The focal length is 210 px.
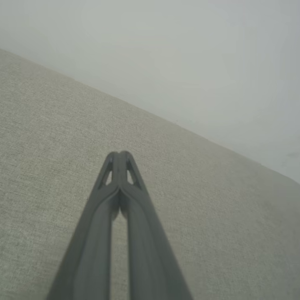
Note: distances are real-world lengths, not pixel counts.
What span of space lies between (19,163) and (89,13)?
0.45 meters

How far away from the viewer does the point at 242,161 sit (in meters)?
0.50

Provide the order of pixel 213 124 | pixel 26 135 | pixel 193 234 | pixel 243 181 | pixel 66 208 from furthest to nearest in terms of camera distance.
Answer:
pixel 213 124 > pixel 243 181 > pixel 193 234 > pixel 26 135 > pixel 66 208

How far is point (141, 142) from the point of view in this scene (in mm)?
341

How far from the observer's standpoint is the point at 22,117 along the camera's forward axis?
244mm

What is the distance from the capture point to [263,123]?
0.72 meters

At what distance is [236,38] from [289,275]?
20.87 inches

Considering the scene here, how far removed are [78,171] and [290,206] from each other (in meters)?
0.44

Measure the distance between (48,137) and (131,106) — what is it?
23.2 centimetres

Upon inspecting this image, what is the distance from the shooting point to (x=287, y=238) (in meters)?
0.35

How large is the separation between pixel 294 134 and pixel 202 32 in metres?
0.51

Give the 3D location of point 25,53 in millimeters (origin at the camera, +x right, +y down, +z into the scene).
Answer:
(-339, -266, 511)

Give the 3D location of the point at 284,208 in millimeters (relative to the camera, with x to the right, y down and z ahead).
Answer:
(266, 115, 431)

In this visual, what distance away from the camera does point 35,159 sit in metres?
0.21

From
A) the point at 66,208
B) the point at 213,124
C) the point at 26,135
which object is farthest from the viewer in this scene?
the point at 213,124

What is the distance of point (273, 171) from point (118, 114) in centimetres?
43.8

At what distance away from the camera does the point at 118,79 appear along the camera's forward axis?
58.1 centimetres

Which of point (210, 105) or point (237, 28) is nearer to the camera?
point (237, 28)

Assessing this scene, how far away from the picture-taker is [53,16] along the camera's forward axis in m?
0.47

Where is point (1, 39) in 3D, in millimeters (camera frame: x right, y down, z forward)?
(-394, -297, 484)

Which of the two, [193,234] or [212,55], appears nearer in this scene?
[193,234]

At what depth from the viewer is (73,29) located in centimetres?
49.1
